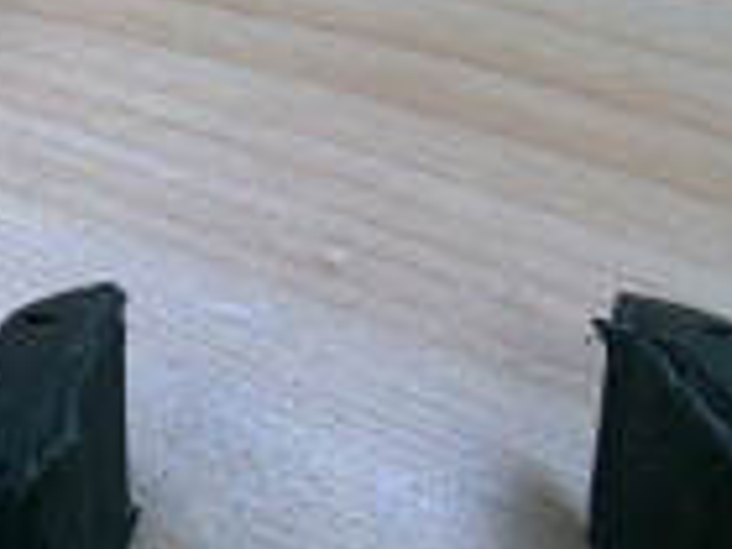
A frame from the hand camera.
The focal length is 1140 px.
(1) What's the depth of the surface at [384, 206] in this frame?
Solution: 5.1 inches.
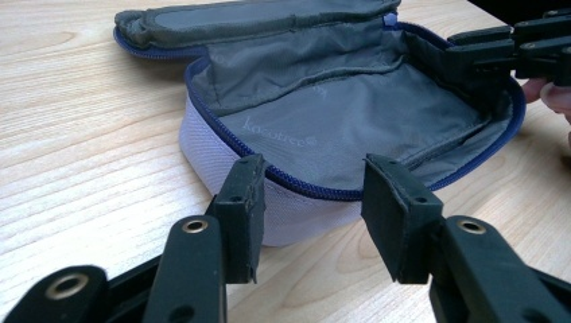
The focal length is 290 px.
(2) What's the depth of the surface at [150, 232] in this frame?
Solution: 5.2 inches.
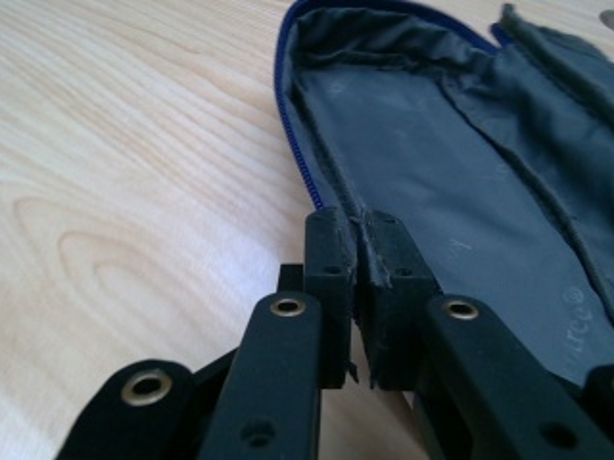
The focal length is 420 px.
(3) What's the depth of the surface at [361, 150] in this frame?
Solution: 7.8 inches.
